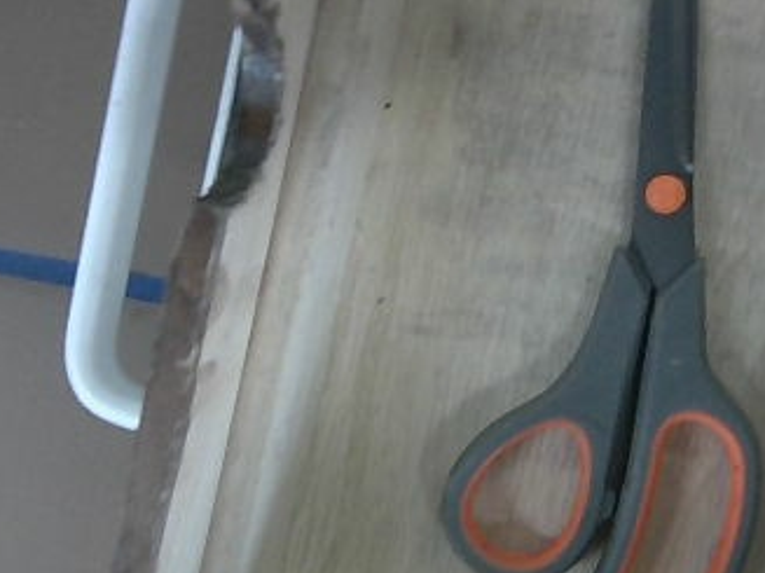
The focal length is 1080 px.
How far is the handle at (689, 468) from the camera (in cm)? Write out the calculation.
Real span: about 3.1 cm
Opposite edges: (631, 455), (756, 484)
Span in pixels = sqrt((756 - 631)^2 + (484 - 455)^2) = 128 px
Distance = focal length * real span / span in pixels = 1080 * 3.1 / 128 = 26.2 cm
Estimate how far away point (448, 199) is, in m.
0.27
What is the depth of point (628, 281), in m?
0.26
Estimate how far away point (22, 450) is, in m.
0.41
